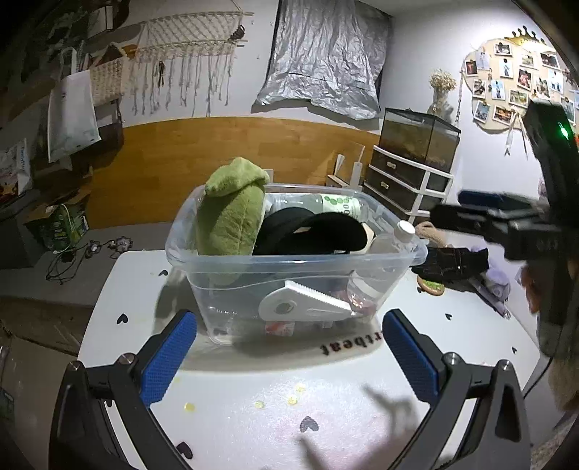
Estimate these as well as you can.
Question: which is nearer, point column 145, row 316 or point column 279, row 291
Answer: point column 279, row 291

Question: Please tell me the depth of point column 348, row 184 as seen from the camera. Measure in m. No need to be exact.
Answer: roughly 1.03 meters

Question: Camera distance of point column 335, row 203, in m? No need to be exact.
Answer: roughly 0.43 meters

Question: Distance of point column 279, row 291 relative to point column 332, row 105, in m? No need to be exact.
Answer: roughly 1.06 meters

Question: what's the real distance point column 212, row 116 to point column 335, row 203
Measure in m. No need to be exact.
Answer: roughly 0.81 meters

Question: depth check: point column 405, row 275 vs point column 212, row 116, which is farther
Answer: point column 212, row 116

